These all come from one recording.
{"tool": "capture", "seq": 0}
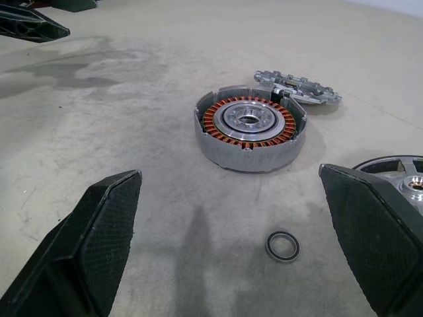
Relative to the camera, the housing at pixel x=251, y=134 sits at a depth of 21.0 cm.
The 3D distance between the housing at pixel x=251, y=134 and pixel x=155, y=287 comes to 12.9 cm.
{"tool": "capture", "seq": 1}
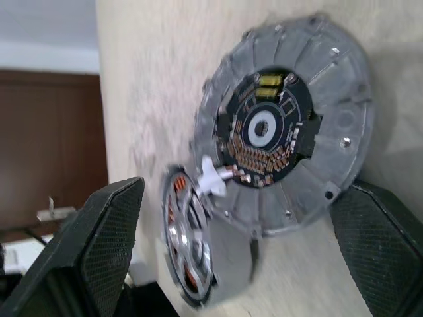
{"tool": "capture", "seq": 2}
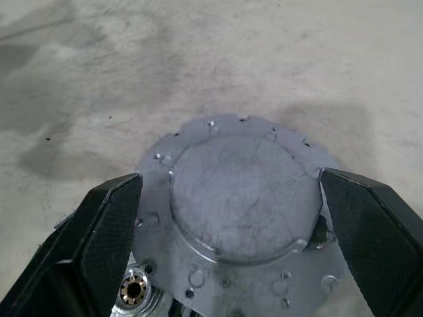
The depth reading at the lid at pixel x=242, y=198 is 9.9 cm.
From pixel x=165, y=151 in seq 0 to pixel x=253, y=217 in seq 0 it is 9.9 cm.
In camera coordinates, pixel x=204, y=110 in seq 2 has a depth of 17.3 cm.
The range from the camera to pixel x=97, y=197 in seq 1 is 7.6 cm.
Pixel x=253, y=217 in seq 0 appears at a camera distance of 17.6 cm.
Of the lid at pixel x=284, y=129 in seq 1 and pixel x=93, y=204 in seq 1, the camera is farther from the lid at pixel x=284, y=129 in seq 1.
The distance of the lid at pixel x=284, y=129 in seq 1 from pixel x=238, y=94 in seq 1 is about 3.0 cm.
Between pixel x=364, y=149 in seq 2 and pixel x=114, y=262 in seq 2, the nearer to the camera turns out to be pixel x=114, y=262 in seq 2.
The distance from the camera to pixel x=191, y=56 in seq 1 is 20.8 cm.
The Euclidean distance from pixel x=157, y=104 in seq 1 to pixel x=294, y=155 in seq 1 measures 22.4 cm.
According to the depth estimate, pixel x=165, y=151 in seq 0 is 23.0 cm from the camera.
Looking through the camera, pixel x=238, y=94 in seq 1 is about 12.0 cm away.
